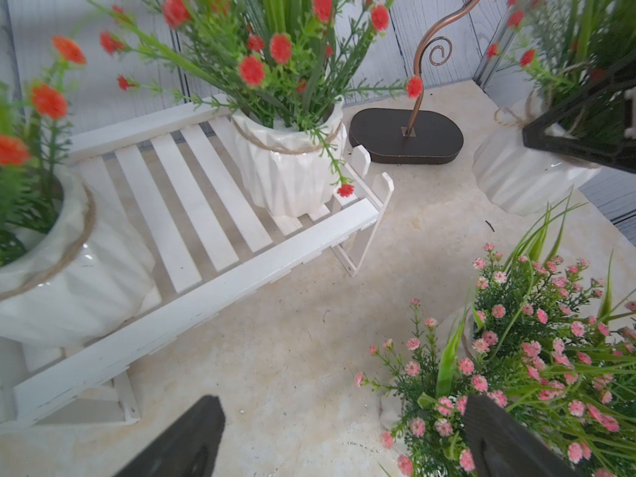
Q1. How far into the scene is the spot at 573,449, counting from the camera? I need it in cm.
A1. 15.2

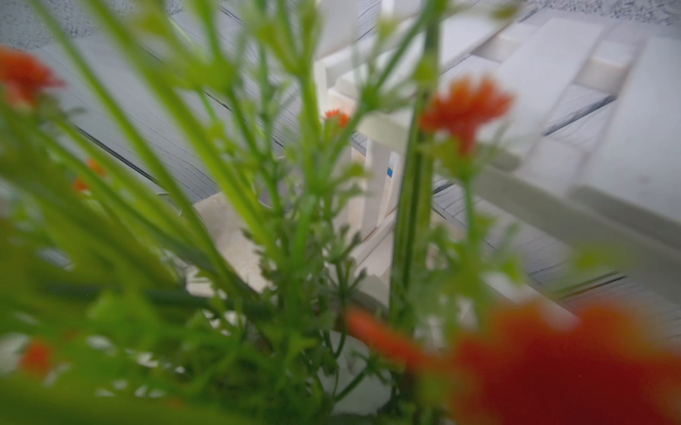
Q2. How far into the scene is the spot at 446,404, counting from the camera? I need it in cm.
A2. 8.0

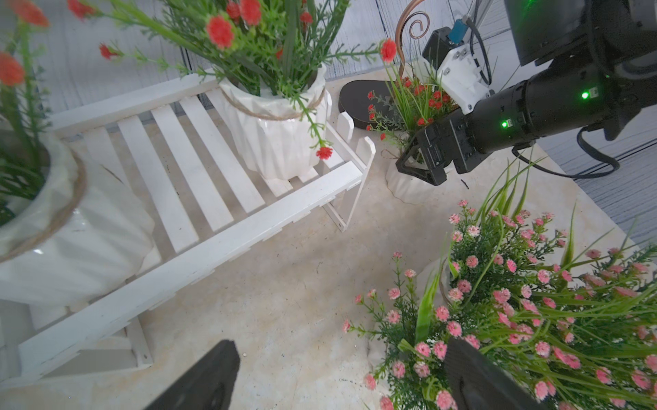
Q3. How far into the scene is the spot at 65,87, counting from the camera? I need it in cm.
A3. 32.8

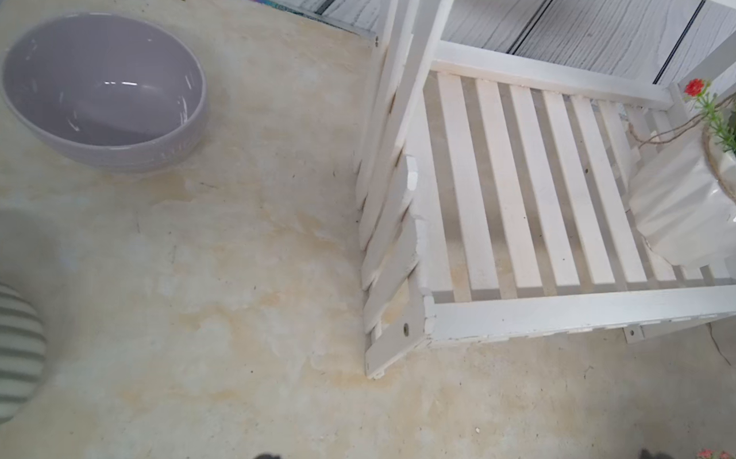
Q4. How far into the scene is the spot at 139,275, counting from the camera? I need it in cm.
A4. 33.1

